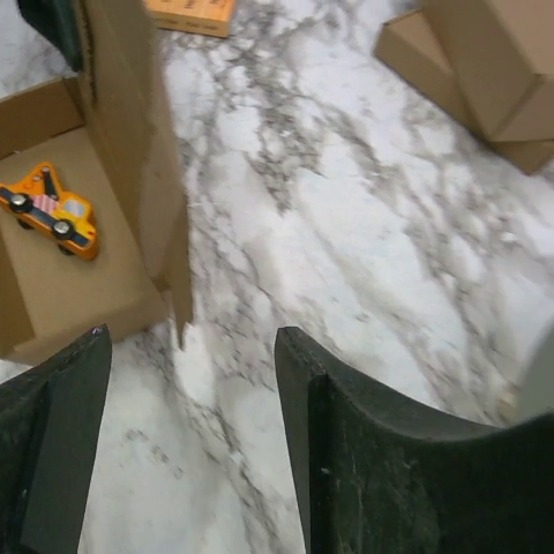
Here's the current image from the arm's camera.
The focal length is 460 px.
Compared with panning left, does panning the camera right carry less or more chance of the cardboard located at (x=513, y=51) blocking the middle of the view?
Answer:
more
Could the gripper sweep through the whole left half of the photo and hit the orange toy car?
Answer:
yes
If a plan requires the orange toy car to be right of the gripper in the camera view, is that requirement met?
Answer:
no
